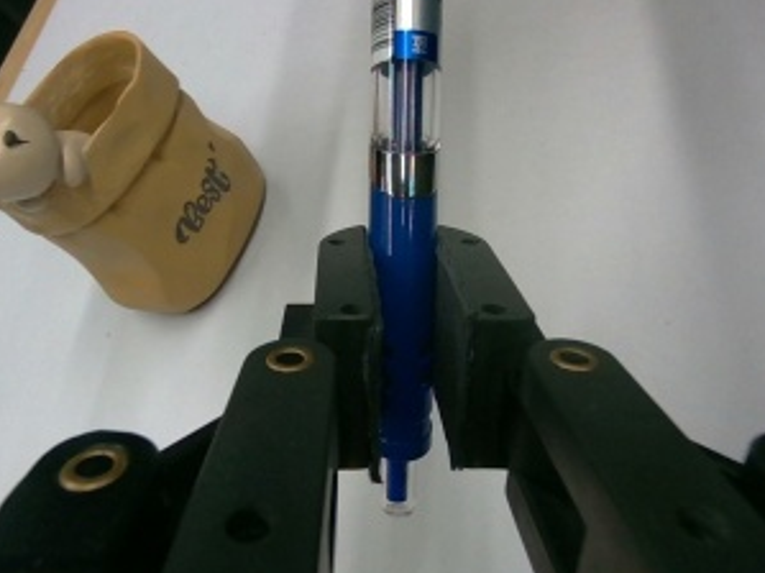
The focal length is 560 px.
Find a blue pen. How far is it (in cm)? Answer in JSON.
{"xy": [405, 141], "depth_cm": 10.0}
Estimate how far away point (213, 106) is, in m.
0.296
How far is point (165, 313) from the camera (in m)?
0.229
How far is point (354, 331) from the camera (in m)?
0.081
